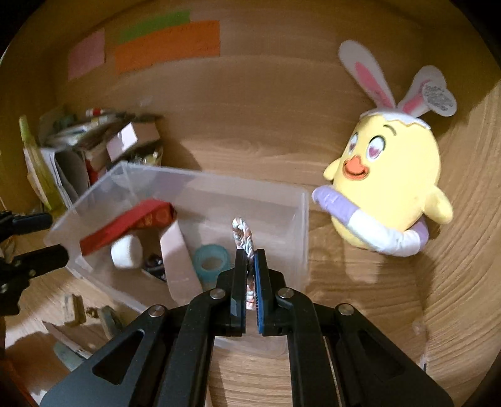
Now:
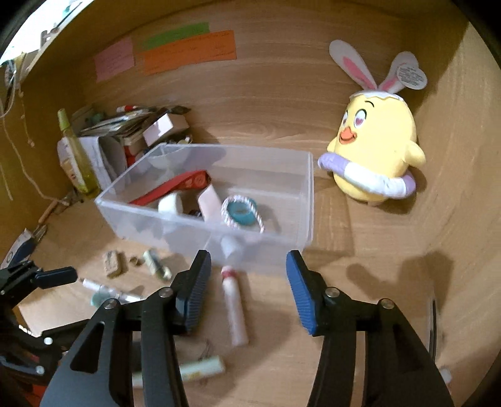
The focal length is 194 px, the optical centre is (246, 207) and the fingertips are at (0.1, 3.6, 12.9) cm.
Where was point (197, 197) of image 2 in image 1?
[159, 237]
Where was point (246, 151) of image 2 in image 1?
[221, 181]
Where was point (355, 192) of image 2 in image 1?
[356, 241]
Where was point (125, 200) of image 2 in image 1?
[79, 236]
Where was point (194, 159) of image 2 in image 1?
[159, 183]
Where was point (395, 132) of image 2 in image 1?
[418, 173]
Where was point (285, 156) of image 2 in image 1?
[272, 191]
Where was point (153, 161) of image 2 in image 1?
[116, 180]
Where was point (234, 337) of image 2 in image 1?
out of view
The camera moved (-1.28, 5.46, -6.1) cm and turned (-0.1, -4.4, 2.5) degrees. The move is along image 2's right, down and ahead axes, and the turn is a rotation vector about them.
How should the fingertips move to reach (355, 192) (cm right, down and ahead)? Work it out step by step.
Same point in image 1: (356, 241)
Lens distortion: too large to triangulate
Depth by eye ≈ 24.6 cm
Right of the camera ≈ 15.5 cm
Down from the camera ≈ -2.1 cm
From the fingertips = (right, down, depth) − fingertips = (15.5, -2.1, 24.6) − (0.1, 3.6, 12.9) = (15.4, -5.7, 11.7) cm
Between the fingers? no
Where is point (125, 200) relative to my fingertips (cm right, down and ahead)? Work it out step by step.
Same point in image 1: (79, 236)
Lens distortion: too large to triangulate
Depth by eye ≈ 24.5 cm
Right of the camera ≈ -17.9 cm
Down from the camera ≈ -1.1 cm
From the fingertips = (right, down, depth) − fingertips = (-17.9, -1.1, 24.5) − (0.1, 3.6, 12.9) = (-18.0, -4.7, 11.6) cm
Between the fingers? no
